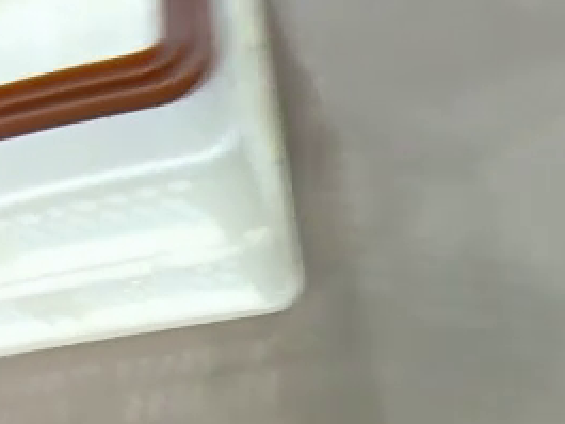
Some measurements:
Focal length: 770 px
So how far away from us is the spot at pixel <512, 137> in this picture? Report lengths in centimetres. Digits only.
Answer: 40.0
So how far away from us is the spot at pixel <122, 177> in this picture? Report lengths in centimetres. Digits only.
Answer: 22.6
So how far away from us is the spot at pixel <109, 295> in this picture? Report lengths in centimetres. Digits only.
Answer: 33.1
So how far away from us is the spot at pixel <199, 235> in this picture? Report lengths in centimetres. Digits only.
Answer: 28.3
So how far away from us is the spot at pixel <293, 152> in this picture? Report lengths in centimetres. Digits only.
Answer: 41.3
